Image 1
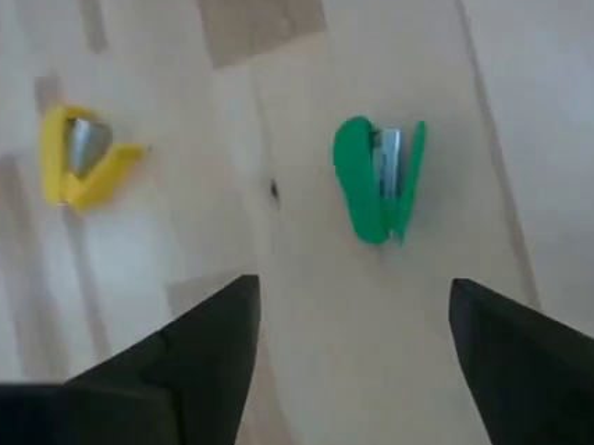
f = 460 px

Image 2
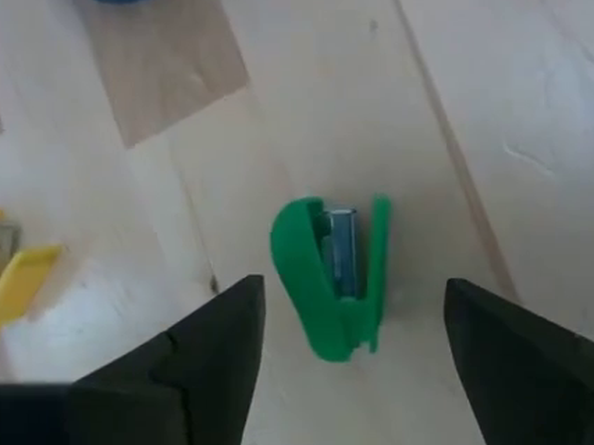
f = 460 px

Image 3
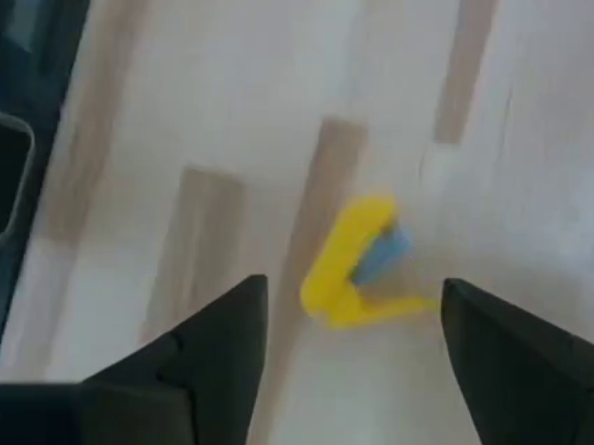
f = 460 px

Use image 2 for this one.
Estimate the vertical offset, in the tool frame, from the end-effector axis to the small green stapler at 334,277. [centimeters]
up: 0.5 cm
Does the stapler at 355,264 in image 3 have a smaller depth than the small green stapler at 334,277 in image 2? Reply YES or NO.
NO
